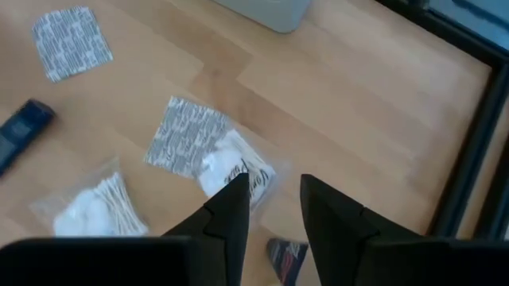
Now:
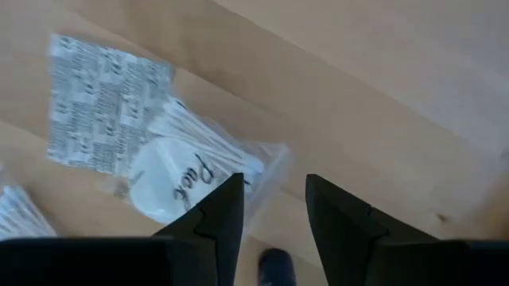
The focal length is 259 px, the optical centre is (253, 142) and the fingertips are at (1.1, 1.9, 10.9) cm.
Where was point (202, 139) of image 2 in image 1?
[245, 151]
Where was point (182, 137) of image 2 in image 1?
[234, 149]
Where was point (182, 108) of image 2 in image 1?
[237, 133]
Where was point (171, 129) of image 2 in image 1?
[228, 144]
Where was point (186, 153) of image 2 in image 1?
[235, 157]
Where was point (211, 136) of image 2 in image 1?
[249, 150]
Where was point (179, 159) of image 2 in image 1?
[230, 161]
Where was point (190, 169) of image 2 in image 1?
[236, 166]
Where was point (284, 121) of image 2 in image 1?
[286, 151]
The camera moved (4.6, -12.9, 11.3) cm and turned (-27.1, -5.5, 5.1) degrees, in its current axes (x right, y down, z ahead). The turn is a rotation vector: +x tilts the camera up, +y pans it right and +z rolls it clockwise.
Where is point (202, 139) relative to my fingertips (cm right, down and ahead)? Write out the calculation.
Same point in image 1: (245, 151)
Lens distortion: small
With the camera's turn undone = (245, 151) rotated by (27.1, 5.5, -5.1) degrees = (266, 20)
Disparity in y = 20 - 139 = -119 px
Pixels from centre = 20 - 142 = -122 px
Depth = (focal length * move down - pixels from centre * move ahead) / disparity = (259 * (-12.9) - (-122) * 11.3) / (-119) = (-3341.1 - (-1378.6)) / (-119) = -1962.5 / (-119) = 16.5 cm
Right of the camera = (x - centre x) * depth / focal length = (202 - 253) * 16.5 / 259 = -3.2 cm
Down from the camera = (y - centre y) * depth / focal length = (139 - 142) * 16.5 / 259 = -0.2 cm
Offset = (right, down, depth) - fingertips = (-3.2, -0.2, 16.5) - (1.1, 1.9, 10.9) = (-4.3, -2.1, 5.6) cm
Would closing now pinch that exact spot? no
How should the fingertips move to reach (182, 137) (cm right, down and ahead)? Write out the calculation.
Same point in image 1: (234, 149)
Lens distortion: small
With the camera's turn undone = (234, 149) rotated by (27.1, 5.5, -5.1) degrees = (253, 19)
Disparity in y = 19 - 137 = -118 px
Pixels from centre = 19 - 142 = -123 px
Depth = (focal length * move down - pixels from centre * move ahead) / disparity = (259 * (-12.9) - (-123) * 11.3) / (-118) = (-3341.1 - (-1389.9)) / (-118) = -1951.2 / (-118) = 16.5 cm
Right of the camera = (x - centre x) * depth / focal length = (182 - 253) * 16.5 / 259 = -4.5 cm
Down from the camera = (y - centre y) * depth / focal length = (137 - 142) * 16.5 / 259 = -0.3 cm
Offset = (right, down, depth) - fingertips = (-4.5, -0.3, 16.5) - (1.1, 1.9, 10.9) = (-5.6, -2.2, 5.6) cm
Would closing now pinch that exact spot? no
